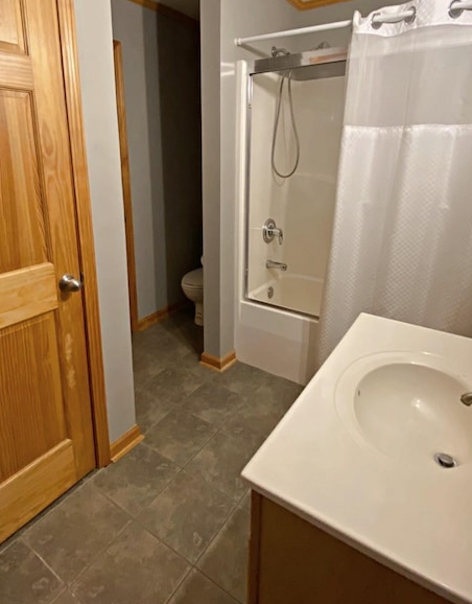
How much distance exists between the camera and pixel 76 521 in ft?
5.02

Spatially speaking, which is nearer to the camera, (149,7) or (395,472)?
(395,472)

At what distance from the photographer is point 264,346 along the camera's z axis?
8.06ft

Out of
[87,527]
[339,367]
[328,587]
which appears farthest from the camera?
[87,527]

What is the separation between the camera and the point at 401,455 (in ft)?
3.35

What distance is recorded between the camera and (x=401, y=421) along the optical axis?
1146 mm

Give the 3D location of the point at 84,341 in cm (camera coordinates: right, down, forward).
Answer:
(-62, 15, 152)

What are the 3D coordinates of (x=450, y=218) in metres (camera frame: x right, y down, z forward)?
(0.93, -0.37, 1.70)

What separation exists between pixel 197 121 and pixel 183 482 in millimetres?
2711

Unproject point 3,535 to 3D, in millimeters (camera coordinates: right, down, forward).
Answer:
(-858, 848, 1422)

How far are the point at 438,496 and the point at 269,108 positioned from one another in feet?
7.48

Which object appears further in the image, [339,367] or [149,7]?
[149,7]

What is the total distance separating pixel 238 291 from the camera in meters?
2.45

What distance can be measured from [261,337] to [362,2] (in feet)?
7.41

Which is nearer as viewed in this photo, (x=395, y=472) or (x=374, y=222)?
(x=395, y=472)

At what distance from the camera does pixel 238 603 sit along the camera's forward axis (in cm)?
131

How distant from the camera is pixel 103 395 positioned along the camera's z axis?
165 centimetres

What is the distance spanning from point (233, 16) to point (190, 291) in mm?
1800

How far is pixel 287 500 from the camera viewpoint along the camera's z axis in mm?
712

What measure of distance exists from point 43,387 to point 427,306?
1704 mm

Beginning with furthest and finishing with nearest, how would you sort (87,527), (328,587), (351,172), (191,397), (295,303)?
(295,303), (191,397), (351,172), (87,527), (328,587)

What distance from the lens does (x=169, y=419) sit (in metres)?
2.09

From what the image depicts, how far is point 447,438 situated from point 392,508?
1.52 feet
